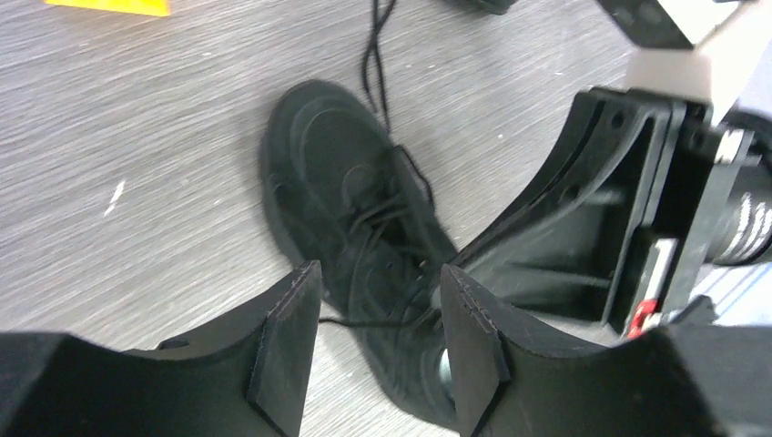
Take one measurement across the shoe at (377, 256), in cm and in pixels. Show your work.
Real size ≈ 18.8 cm
Edges: (284, 95), (438, 362)
Size in pixels = √((438 - 284)² + (362 - 95)²) = 308 px
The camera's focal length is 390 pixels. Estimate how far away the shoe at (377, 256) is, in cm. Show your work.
Depth = focal length × real size / size in pixels = 390 × 18.8 / 308 = 23.8 cm
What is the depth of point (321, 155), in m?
0.241
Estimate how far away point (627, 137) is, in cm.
14.5
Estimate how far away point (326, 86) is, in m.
0.243
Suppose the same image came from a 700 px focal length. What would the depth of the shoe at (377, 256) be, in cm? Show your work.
Depth = focal length × real size / size in pixels = 700 × 18.8 / 308 = 42.7 cm
